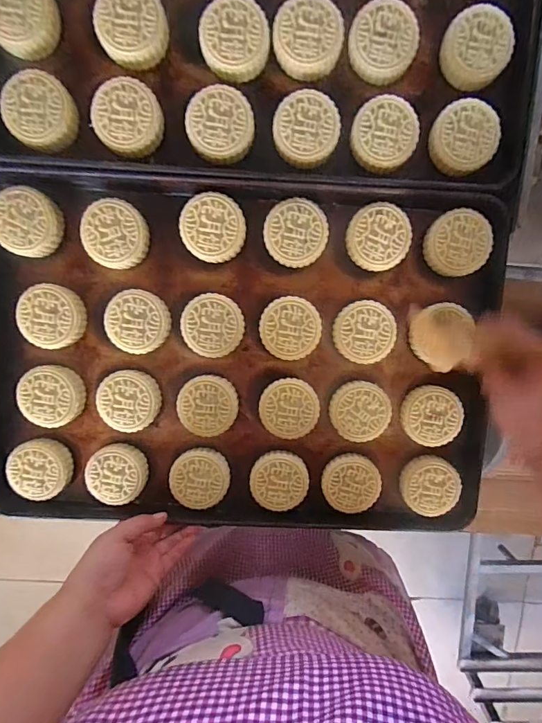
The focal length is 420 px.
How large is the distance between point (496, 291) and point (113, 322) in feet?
1.452

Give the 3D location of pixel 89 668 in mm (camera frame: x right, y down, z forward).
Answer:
(-162, 277, 369)

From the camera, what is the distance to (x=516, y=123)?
463 millimetres

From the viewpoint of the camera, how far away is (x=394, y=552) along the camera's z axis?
132.6cm

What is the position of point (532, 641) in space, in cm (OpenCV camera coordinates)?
(84.1, 90.2, 123.5)

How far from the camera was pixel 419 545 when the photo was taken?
1340 millimetres

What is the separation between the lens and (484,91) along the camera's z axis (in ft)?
1.591

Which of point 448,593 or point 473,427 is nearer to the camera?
point 473,427

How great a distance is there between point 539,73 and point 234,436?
20.48 inches

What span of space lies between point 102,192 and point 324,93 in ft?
0.864

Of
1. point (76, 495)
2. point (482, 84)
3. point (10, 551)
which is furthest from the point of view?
point (10, 551)

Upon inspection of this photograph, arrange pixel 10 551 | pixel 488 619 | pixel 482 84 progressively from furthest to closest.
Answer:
pixel 10 551
pixel 488 619
pixel 482 84

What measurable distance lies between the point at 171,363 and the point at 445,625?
127.4 centimetres

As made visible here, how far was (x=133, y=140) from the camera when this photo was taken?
48.1cm

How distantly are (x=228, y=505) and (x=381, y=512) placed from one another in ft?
0.646

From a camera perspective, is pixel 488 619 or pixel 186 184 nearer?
pixel 186 184

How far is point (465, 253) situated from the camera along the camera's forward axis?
47.3 cm

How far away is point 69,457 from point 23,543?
1238 mm

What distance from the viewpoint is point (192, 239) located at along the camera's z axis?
19.09 inches

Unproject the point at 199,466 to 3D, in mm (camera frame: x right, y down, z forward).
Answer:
(-85, 128, 503)

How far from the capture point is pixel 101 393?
504 millimetres

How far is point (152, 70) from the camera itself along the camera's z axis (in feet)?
1.637

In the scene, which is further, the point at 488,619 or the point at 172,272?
the point at 488,619
